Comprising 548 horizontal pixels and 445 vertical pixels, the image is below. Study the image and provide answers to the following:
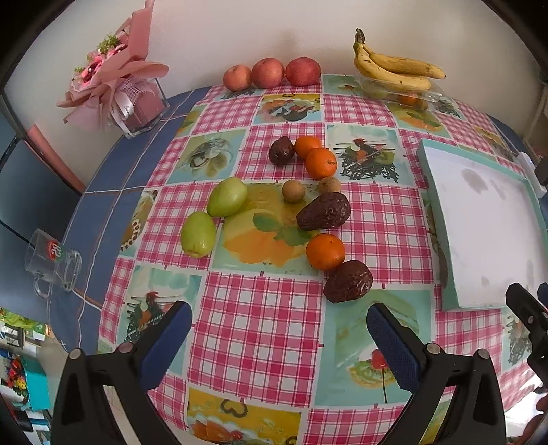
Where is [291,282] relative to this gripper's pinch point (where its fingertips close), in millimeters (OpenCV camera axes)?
(13, 5, 67)

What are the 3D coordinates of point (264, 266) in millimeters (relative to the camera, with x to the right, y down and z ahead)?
(-12, 26, 209)

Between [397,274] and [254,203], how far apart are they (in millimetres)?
176

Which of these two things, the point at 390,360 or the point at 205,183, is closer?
the point at 390,360

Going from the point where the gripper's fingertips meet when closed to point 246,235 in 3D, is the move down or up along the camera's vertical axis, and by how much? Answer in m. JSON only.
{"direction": "up", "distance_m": 0.041}

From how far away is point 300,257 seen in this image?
0.208m

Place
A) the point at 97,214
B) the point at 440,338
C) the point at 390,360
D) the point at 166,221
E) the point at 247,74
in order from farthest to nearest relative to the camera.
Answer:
the point at 247,74 → the point at 97,214 → the point at 166,221 → the point at 440,338 → the point at 390,360

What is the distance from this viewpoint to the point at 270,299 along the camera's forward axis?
0.193 m

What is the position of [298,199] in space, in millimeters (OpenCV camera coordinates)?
(23, -45, 226)

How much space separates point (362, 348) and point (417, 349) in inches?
4.47

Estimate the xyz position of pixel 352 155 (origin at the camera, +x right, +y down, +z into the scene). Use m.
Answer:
(0.102, -0.115, 0.256)

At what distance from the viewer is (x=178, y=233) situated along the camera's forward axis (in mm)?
243

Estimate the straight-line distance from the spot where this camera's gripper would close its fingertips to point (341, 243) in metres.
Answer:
0.084

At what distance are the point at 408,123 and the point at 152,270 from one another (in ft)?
1.472

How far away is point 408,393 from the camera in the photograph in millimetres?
129

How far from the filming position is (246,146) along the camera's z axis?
0.959 feet

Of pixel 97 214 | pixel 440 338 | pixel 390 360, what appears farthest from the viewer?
pixel 97 214

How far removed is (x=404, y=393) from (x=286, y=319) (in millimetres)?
141

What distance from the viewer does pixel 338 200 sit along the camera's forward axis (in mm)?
192

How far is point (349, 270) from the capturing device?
16.8 centimetres

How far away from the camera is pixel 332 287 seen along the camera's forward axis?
0.171 m

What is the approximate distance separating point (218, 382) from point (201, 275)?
0.114 meters

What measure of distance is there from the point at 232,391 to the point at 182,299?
0.111 metres

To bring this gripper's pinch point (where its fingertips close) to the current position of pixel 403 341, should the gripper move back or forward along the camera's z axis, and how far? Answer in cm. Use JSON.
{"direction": "back", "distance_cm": 6.4}

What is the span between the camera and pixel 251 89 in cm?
39.1

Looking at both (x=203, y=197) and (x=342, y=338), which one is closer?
(x=342, y=338)

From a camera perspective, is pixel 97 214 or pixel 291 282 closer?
pixel 291 282
